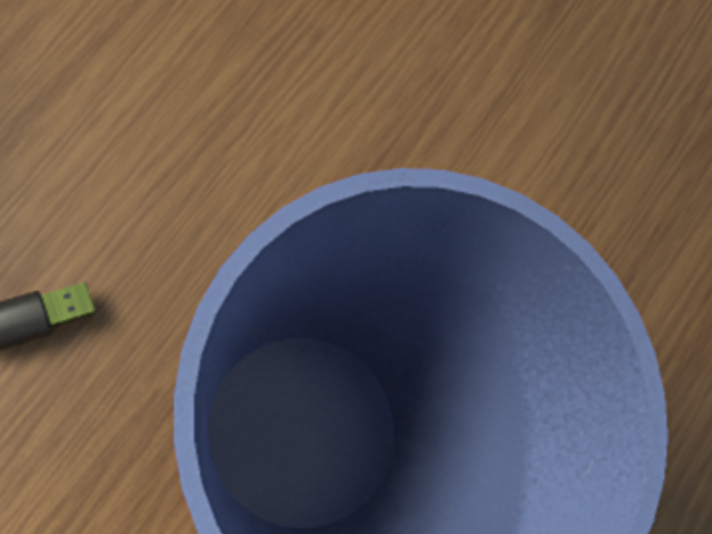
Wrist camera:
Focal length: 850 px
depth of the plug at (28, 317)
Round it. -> 21 centimetres.
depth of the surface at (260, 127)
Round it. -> 25 centimetres.
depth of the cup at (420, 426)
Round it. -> 22 centimetres.
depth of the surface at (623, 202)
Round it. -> 27 centimetres.
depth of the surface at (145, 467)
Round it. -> 22 centimetres.
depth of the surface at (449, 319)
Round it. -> 19 centimetres.
